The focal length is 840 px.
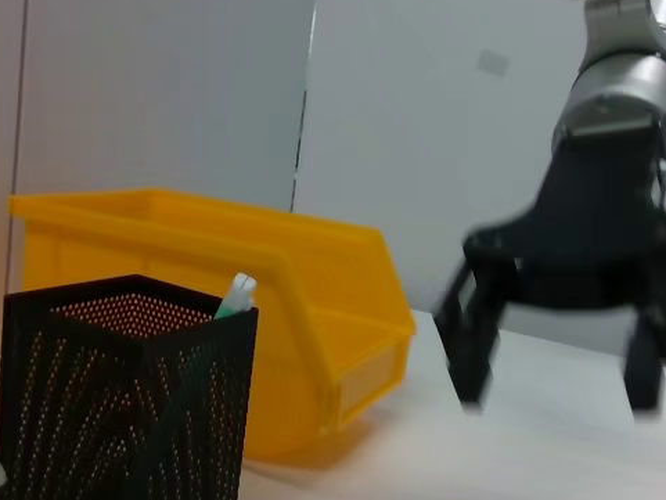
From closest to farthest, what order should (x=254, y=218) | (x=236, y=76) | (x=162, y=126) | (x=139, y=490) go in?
(x=139, y=490)
(x=254, y=218)
(x=162, y=126)
(x=236, y=76)

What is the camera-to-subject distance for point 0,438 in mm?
338

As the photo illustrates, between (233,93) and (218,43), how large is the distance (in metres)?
0.055

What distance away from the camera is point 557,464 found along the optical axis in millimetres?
524

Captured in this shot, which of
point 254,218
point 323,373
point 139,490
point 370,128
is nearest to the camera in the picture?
point 139,490

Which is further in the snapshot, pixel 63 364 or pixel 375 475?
pixel 375 475

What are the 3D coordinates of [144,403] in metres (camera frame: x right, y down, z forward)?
(-0.067, 0.055, 0.306)

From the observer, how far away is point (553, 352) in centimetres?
77.9

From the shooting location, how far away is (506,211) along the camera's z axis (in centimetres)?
88.5

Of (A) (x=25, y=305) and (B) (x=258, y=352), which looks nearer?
(A) (x=25, y=305)

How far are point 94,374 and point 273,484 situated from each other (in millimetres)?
167

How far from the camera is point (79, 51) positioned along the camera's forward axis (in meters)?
0.606

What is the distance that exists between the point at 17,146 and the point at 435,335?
40.3 cm

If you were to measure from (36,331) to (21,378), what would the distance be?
0.068 ft

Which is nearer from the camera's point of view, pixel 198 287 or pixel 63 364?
pixel 63 364

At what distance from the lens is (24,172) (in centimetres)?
58.0

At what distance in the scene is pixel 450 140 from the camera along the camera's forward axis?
891 millimetres

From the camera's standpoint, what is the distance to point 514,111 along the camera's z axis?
0.869 metres

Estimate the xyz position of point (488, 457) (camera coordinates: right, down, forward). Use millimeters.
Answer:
(95, 127, 520)

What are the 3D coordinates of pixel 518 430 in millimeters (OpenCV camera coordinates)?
(125, 122, 573)

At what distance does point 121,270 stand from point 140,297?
0.098 m

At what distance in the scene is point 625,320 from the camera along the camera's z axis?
0.872 metres

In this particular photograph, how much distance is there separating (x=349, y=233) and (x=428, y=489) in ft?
0.573
